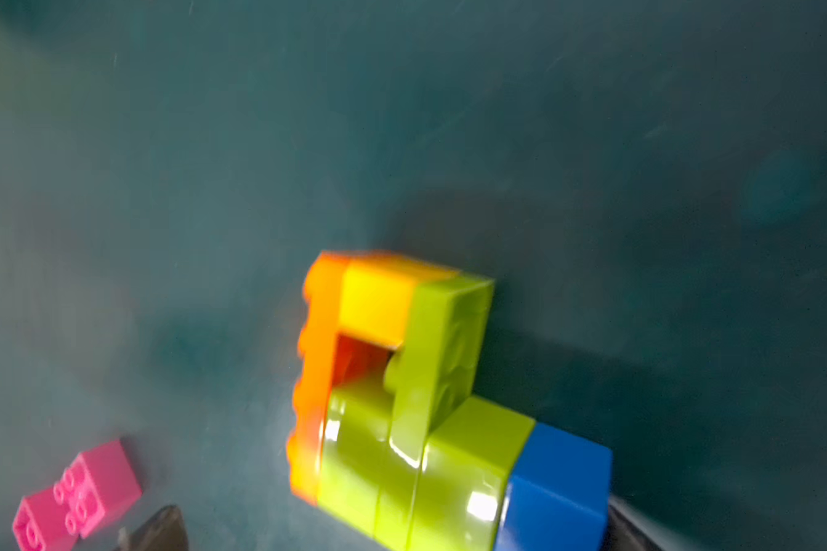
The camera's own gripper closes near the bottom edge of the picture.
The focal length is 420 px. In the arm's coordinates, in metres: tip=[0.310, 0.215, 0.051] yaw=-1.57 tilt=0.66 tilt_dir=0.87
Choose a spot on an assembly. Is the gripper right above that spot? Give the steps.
Assembly: at (434, 438)
Where the gripper would land: (390, 520)
Error right in the picture ≈ 0.011 m
Error up in the picture ≈ 0.020 m
Picture right, in the arm's axes = (cos(yaw), sin(yaw)) = (cos(-1.57), sin(-1.57)) = (0.001, -1.000)
Picture up, in the arm's axes = (-sin(yaw), cos(yaw)) = (1.000, 0.001)
Move = error right × picture right + error up × picture up = 0.011 × (0.001, -1.000) + 0.020 × (1.000, 0.001) = (0.020, -0.011) m
Goal = tip + move = (0.310, 0.215) + (0.020, -0.011) = (0.330, 0.204) m
Distance to move = √(0.020² + (-0.011)²) = 0.023 m
Lined up (within 0.02 m)? 0.023 ≥ 0.02, so no
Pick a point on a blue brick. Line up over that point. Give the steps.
Blue brick: at (549, 535)
Where the gripper would land: (390, 520)
Error right in the picture ≈ 0.035 m
Error up in the picture ≈ 0.006 m (measured parallel to the ground, though from here the point appears below the landing spot)
Picture right, in the arm's axes = (cos(yaw), sin(yaw)) = (cos(-1.57), sin(-1.57)) = (0.001, -1.000)
Picture up, in the arm's axes = (-sin(yaw), cos(yaw)) = (1.000, 0.001)
Move = error right × picture right + error up × picture up = 0.035 × (0.001, -1.000) + 0.006 × (1.000, 0.001) = (0.006, -0.035) m
Goal = tip + move = (0.310, 0.215) + (0.006, -0.035) = (0.316, 0.180) m
Distance to move = √(0.006² + (-0.035)²) = 0.036 m
Lined up already (within 0.02 m)? 0.036 ≥ 0.02, so no
